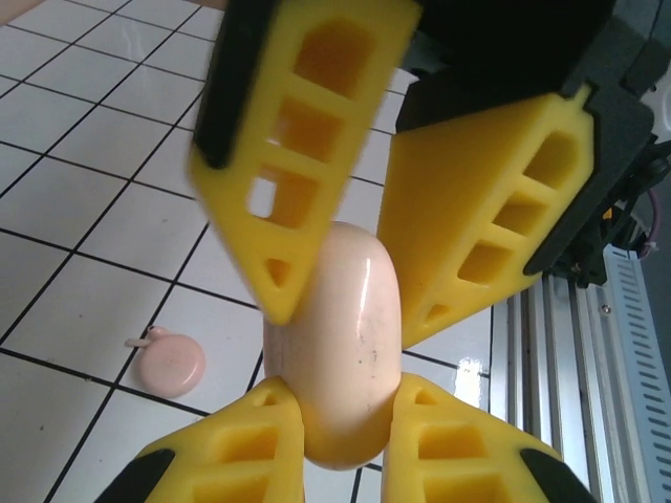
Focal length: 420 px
Q1. What's the camera's distance to the case @ (351, 335)? Report lengths in millimetres. Tell me briefly.
A1. Roughly 80 mm.

Q2. Is the spot at (65, 30) or the spot at (235, 174) the nearer one? Answer in a sentence.
A2. It's the spot at (235, 174).

Q3. Checking: how far is the spot at (290, 188) from the case @ (351, 335)? Report lengths in millimetres. Tell me briefly.
A3. roughly 32 mm

Q4. Which sits closer to the camera, the spot at (398, 141) or the spot at (304, 389), in this frame? Answer in a sentence.
A4. The nearer one is the spot at (304, 389).

Q5. How far does the spot at (656, 269) lie from the point of view of this shot? Report lengths in millimetres. Answer in a sentence.
A5. That's 481 mm.

Q6. Compared with the spot at (556, 433), is the spot at (290, 188) farther from the camera?
A6. No

Q7. Distance from the spot at (304, 389) to the spot at (235, 174)? Report lengths in millimetres. Answer in a sentence.
A7. It comes to 43 mm.

Q8. Tell me how far it is between the spot at (398, 141) and the spot at (656, 269). Report lengths in millimetres. Tell me briefly.
A8. Somewhere around 513 mm.

